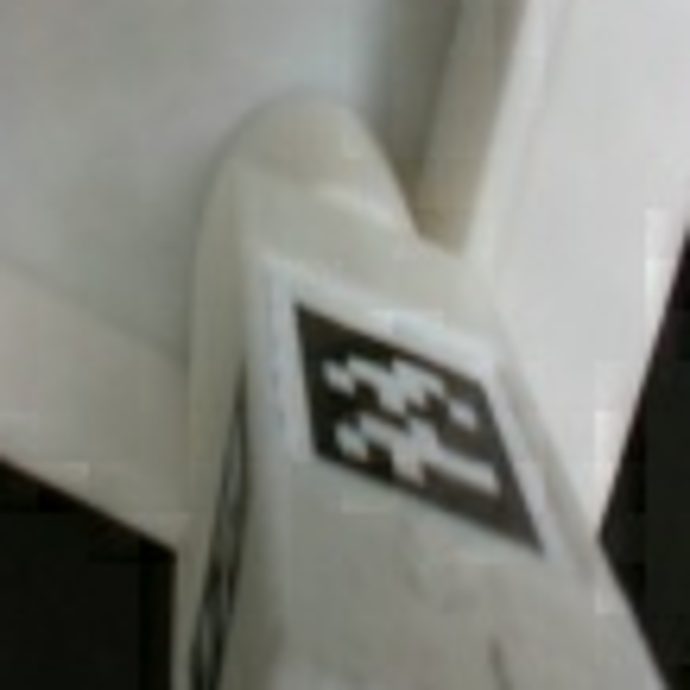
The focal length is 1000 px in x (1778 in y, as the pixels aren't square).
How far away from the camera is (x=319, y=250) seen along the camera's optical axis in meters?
0.109

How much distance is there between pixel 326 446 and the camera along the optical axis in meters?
0.083

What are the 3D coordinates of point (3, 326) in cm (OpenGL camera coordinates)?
(-4.6, 0.1, -13.3)

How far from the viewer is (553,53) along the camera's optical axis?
4.71 inches

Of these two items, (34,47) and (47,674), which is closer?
(34,47)

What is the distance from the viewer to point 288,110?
14.1 centimetres

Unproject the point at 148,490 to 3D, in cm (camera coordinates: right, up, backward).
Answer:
(-2.5, -1.0, -12.5)

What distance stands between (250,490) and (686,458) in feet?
0.346

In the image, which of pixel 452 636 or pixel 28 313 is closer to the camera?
pixel 452 636

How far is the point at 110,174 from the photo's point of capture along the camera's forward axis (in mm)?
142

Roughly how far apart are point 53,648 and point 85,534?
0.042 feet

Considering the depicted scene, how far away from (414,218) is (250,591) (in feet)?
0.250

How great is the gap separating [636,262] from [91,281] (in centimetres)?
7.5

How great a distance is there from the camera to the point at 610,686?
75 mm

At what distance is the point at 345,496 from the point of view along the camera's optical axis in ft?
0.259

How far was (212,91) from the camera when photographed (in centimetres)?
14.1

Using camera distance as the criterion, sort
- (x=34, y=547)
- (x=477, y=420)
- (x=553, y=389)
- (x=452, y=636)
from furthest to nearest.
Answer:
(x=34, y=547) → (x=553, y=389) → (x=477, y=420) → (x=452, y=636)

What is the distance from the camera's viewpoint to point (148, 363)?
0.145 metres

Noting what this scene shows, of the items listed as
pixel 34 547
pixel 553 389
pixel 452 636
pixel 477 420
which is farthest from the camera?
pixel 34 547

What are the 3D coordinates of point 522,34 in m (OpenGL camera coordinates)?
(0.021, 0.021, -0.120)

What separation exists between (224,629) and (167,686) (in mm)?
82

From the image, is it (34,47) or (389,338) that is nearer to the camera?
(389,338)
